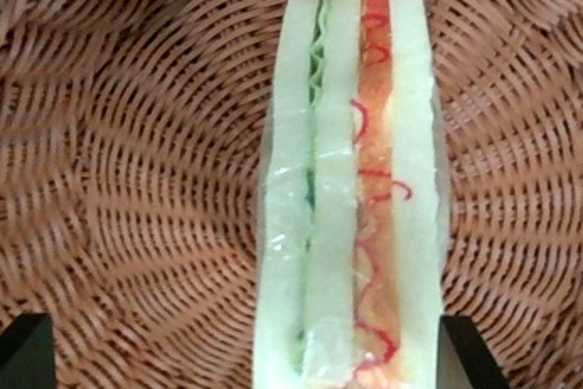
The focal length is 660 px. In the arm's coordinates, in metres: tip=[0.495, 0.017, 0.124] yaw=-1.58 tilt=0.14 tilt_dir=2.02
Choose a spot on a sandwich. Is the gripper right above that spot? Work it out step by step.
Sandwich: at (349, 209)
Going straight down, the gripper lands at: (262, 294)
Gap right in the picture ≈ 0.024 m
Gap up in the picture ≈ 0.020 m
Picture right, in the arm's axes = (cos(yaw), sin(yaw)) = (cos(-1.58), sin(-1.58)) = (-0.009, -1.000)
Picture up, in the arm's axes = (-sin(yaw), cos(yaw)) = (1.000, -0.009)
Move = gap right × picture right + gap up × picture up = 0.024 × (-0.009, -1.000) + 0.020 × (1.000, -0.009) = (0.020, -0.024) m
Goal = tip + move = (0.495, 0.017) + (0.020, -0.024) = (0.515, -0.007) m
Distance to move = √(0.020² + (-0.024)²) = 0.031 m
Lined up (within 0.02 m)? 0.031 ≥ 0.02, so no
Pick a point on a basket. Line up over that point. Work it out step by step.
Basket: at (93, 91)
Going straight down, the gripper lands at: (262, 294)
Gap right in the picture ≈ -0.087 m
Gap up in the picture ≈ 0.037 m
Picture right, in the arm's axes = (cos(yaw), sin(yaw)) = (cos(-1.58), sin(-1.58)) = (-0.009, -1.000)
Picture up, in the arm's axes = (-sin(yaw), cos(yaw)) = (1.000, -0.009)
Move = gap right × picture right + gap up × picture up = -0.087 × (-0.009, -1.000) + 0.037 × (1.000, -0.009) = (0.038, 0.087) m
Goal = tip + move = (0.495, 0.017) + (0.038, 0.087) = (0.533, 0.104) m
Distance to move = √(0.038² + 0.087²) = 0.095 m
Lined up before moving (within 0.02 m)? 0.095 ≥ 0.02, so no
